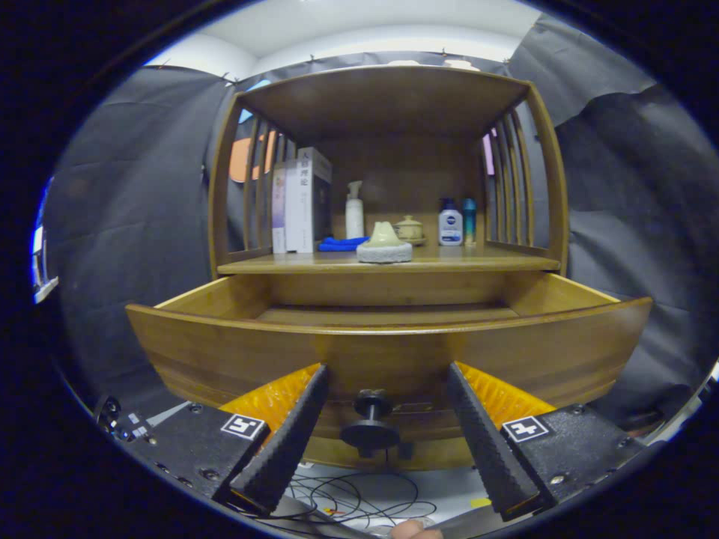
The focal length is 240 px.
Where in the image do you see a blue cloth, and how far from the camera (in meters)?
[341, 243], 0.519 meters

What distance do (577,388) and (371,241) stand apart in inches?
12.45

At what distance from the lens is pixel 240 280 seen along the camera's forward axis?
385mm

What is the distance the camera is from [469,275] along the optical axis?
1.414 feet

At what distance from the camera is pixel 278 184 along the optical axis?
508mm

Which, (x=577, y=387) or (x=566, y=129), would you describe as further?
(x=566, y=129)

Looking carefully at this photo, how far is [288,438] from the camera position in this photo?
2.62 inches

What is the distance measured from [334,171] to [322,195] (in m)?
0.126

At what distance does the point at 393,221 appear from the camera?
637mm

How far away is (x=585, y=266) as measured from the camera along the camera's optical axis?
57.4 centimetres

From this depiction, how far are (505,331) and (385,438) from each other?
0.102 meters

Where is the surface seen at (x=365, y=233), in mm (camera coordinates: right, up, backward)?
(14, 114, -655)

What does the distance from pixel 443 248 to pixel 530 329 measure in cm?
41.9

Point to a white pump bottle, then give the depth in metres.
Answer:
(354, 211), 0.598 metres

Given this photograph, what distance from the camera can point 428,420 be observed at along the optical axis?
14.2cm

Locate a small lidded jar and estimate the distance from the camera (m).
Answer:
(409, 228), 0.554 m

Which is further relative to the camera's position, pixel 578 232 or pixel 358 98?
pixel 578 232

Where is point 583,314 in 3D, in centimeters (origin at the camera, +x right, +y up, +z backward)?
(16.1, -3.8, -11.5)

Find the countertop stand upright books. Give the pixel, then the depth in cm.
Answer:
(301,198), 49.9 cm

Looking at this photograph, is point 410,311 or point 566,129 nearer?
point 410,311

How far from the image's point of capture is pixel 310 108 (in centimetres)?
41.5
